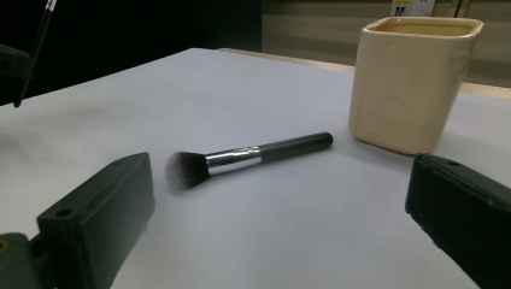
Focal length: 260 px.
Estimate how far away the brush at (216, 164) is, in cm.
24.5
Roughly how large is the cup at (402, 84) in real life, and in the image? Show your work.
Physical size: about 13.1 cm
Opposite edges: (382, 147), (425, 17)
Size in pixels = sqrt((425 - 382)^2 + (147 - 17)^2) = 137 px
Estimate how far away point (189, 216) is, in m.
0.207
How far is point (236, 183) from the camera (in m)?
0.234
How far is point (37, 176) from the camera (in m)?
0.267
